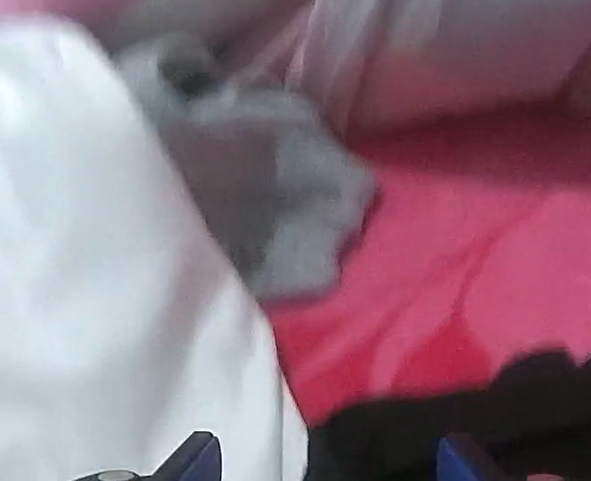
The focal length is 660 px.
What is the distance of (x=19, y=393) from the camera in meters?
0.205

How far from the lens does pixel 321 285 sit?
0.921 ft

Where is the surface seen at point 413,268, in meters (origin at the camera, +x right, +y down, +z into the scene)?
(0.049, 0.011, 0.273)

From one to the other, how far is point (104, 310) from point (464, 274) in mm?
139

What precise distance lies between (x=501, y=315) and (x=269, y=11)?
0.165 m

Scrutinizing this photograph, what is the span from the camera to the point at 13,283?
0.706ft

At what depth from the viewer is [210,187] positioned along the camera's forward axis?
0.241 metres

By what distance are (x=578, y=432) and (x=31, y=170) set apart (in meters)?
0.197

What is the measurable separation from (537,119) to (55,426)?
0.830ft

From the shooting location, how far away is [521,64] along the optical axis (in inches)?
9.90

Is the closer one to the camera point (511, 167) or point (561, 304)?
point (561, 304)

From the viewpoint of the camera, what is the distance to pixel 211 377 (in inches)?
8.94

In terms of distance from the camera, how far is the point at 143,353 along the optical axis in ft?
0.712

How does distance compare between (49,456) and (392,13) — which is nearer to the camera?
(49,456)

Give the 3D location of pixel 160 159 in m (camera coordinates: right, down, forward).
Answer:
(-0.046, -0.028, 0.223)

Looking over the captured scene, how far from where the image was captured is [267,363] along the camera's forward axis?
0.754 feet

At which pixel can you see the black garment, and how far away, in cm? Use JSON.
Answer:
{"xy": [582, 444], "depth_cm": 16.0}

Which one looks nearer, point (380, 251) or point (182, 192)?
point (182, 192)
